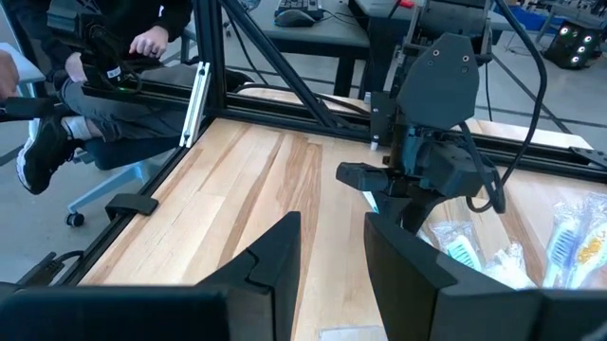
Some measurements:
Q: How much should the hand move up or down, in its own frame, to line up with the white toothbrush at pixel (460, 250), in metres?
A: 0.067 m down
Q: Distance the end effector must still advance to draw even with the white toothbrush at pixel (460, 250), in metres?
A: 0.078 m
